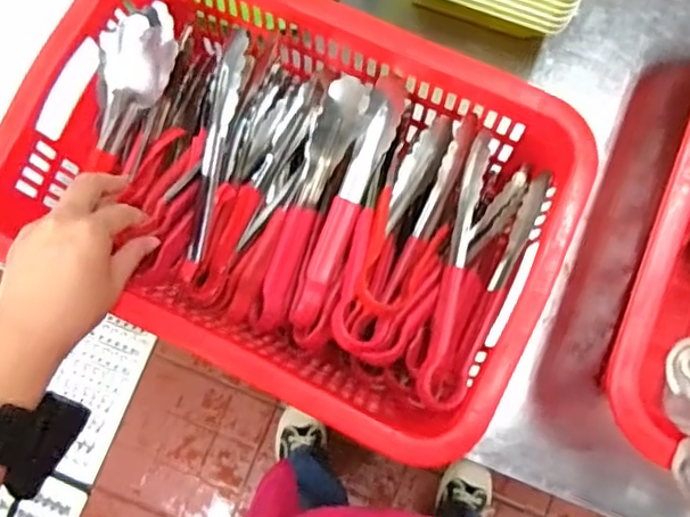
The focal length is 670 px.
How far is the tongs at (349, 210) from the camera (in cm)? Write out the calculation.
Opposite edges: (392, 75), (301, 346)
Actual size ≈ 24.4 cm
Size in the image = √((392 − 301)² + (346 − 75)²) = 286 px
Depth = focal length × actual size / size in the image = 670 × 24.4 / 286 = 57.2 cm
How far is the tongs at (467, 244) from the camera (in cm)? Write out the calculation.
Opposite edges: (519, 168), (438, 411)
Actual size ≈ 21.3 cm
Size in the image = √((519 − 438)² + (411 − 168)²) = 256 px
Depth = focal length × actual size / size in the image = 670 × 21.3 / 256 = 55.7 cm
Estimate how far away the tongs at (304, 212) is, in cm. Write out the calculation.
Opposite edges: (355, 77), (259, 328)
Actual size ≈ 23.3 cm
Size in the image = √((355 − 259)² + (328 − 77)²) = 269 px
Depth = focal length × actual size / size in the image = 670 × 23.3 / 269 = 58.0 cm
